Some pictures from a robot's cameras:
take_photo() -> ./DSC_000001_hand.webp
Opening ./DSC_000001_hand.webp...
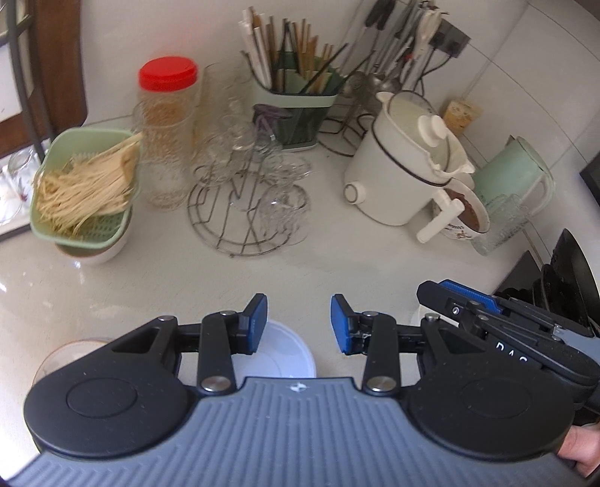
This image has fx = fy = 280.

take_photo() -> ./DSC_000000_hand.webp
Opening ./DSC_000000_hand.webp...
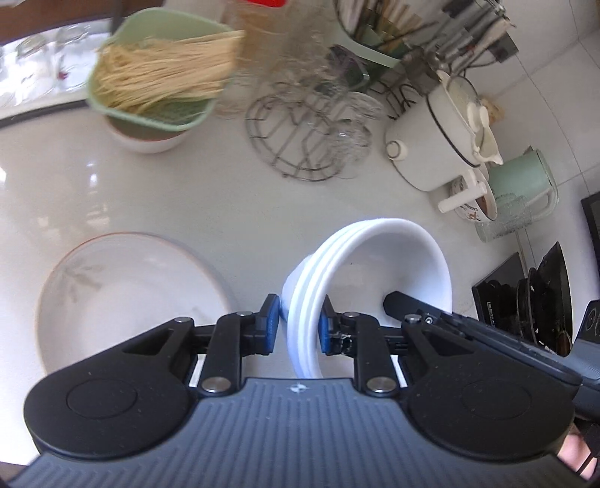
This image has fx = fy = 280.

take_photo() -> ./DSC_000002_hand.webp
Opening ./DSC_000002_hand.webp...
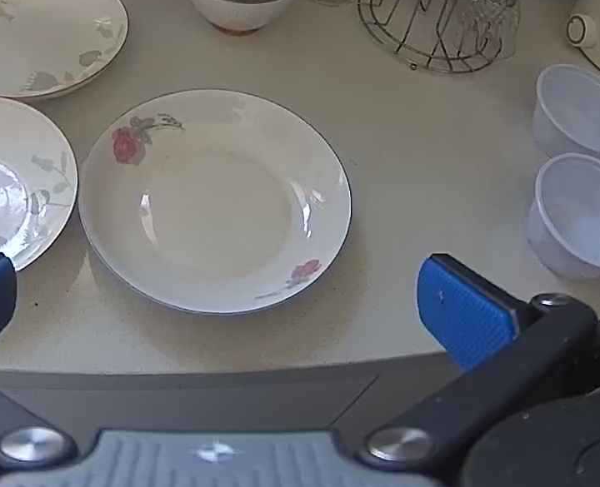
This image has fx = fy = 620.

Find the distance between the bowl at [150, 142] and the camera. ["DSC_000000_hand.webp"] 23.8 centimeters.
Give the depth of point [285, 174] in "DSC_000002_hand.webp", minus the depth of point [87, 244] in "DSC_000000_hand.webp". 30.6 centimeters.
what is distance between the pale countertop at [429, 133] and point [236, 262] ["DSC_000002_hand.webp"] 23.0 centimeters.
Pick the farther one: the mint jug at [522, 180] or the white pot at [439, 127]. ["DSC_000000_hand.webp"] The mint jug.
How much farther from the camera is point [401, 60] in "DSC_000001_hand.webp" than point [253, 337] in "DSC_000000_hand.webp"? 33.2 centimeters.
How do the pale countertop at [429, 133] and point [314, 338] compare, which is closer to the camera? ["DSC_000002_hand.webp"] Point [314, 338].
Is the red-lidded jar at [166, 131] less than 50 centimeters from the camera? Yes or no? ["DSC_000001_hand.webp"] Yes.
